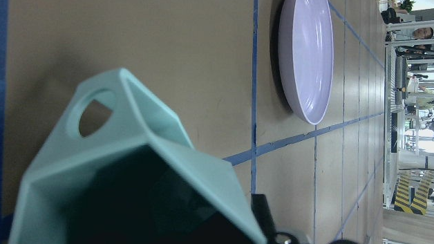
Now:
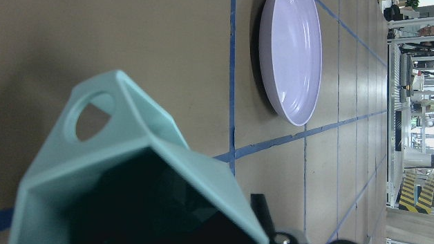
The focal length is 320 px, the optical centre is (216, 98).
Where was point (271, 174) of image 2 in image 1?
[286, 172]
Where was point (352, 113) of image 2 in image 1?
[355, 114]
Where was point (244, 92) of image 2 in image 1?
[264, 91]
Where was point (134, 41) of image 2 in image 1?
[172, 36]
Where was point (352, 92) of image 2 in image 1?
[355, 93]
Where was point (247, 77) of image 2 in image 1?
[267, 75]
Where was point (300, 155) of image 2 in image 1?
[311, 155]
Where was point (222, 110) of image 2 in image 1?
[245, 107]
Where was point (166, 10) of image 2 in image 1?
[199, 7]
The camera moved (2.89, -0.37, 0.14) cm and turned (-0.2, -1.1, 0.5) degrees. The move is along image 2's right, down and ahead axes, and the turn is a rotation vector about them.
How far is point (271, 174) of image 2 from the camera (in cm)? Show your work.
Match in image 1: (286, 172)
Lens distortion: small
Without the rotation = (286, 172) rotated by (0.2, 1.1, -0.5) degrees = (293, 171)
Parallax in x = 293 - 271 = 22 px
Pixels from centre = 293 - 216 = 77 px
Depth = (focal length × move right - pixels from centre × move ahead) / parallax = (320 × 2.89 - 77 × 0.14) / 22 = (924.8 - 10.78) / 22 = 914.02 / 22 = 41.5 cm
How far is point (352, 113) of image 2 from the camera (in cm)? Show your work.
Match in image 1: (355, 114)
Lens distortion: small
Without the rotation = (355, 114) rotated by (0.2, 1.1, -0.5) degrees = (362, 112)
Parallax in x = 362 - 352 = 10 px
Pixels from centre = 362 - 216 = 146 px
Depth = (focal length × move right - pixels from centre × move ahead) / parallax = (320 × 2.89 - 146 × 0.14) / 10 = (924.8 - 20.44) / 10 = 904.36 / 10 = 90.4 cm
